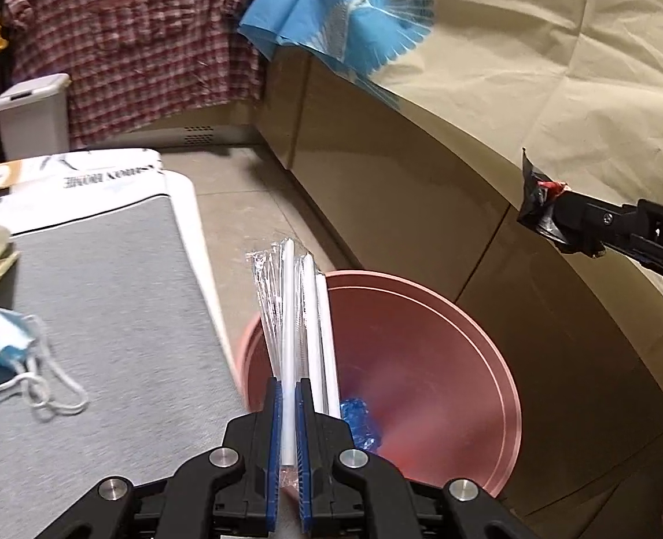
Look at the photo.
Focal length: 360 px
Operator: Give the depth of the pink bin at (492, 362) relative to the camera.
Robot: 12.5 inches
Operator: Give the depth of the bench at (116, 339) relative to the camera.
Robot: 7.4 inches
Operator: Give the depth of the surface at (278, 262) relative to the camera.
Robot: 6.5 inches
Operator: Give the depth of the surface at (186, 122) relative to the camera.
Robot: 42.1 inches
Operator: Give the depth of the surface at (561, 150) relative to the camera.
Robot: 9.4 inches
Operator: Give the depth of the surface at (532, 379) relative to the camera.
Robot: 13.8 inches
